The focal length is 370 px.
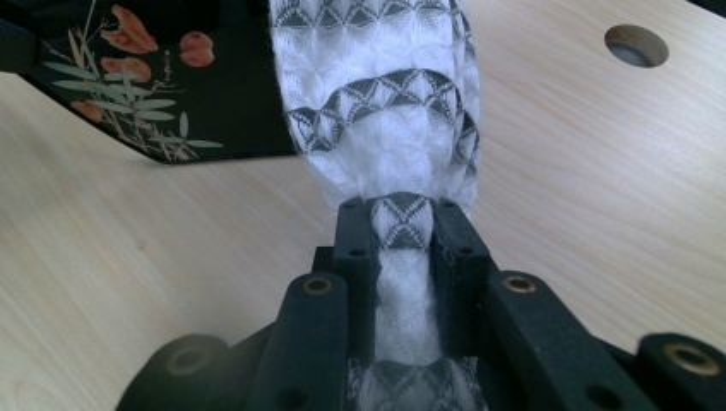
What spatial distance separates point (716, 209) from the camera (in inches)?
9.08

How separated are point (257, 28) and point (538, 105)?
19.8cm

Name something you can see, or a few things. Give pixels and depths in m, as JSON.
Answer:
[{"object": "cloth", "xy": [386, 95], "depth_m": 0.098}, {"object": "tray", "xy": [146, 77], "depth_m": 0.181}]

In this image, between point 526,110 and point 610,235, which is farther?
point 526,110

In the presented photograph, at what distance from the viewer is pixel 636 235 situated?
223 mm

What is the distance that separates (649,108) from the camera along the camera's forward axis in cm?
26.5

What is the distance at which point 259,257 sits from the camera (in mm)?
212

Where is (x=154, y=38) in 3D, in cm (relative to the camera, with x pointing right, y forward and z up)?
(-9.3, 16.6, 7.5)

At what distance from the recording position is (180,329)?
0.20 meters

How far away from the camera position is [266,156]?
0.24 m

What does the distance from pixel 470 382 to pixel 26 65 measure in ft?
0.72

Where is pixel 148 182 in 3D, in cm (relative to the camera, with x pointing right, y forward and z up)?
(-13.5, 23.3, 1.4)

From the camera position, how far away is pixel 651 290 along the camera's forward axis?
0.681 ft

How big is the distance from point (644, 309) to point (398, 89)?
7.88 inches

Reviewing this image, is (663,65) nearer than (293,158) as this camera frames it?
No

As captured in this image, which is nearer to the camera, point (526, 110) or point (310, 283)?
point (310, 283)

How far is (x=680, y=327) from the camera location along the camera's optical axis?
0.652ft

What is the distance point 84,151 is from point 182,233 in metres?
0.10
